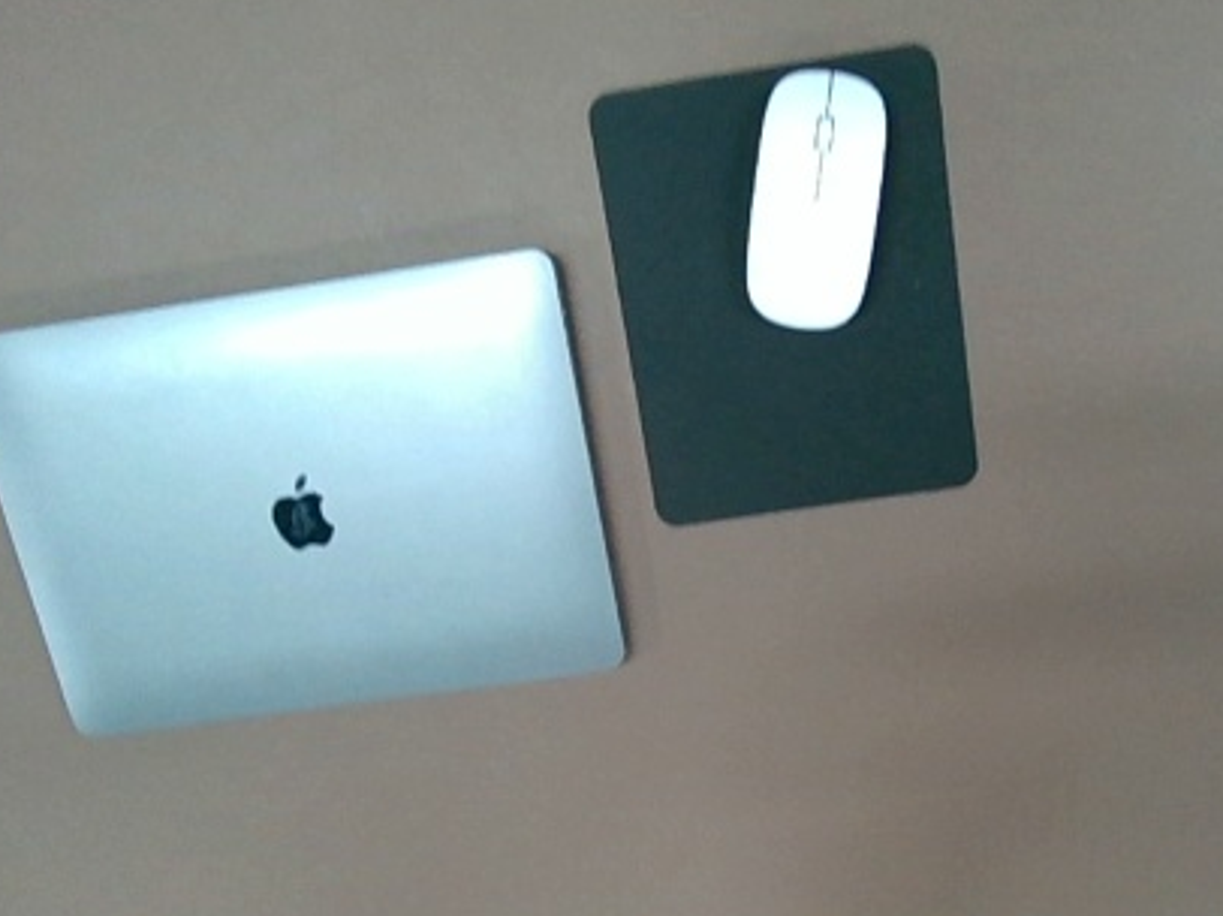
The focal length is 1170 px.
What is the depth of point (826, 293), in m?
0.55
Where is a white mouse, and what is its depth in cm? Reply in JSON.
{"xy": [823, 131], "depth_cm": 53.0}
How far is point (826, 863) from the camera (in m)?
0.65
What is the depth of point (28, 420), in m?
0.58
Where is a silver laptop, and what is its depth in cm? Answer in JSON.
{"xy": [302, 498], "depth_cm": 59.2}
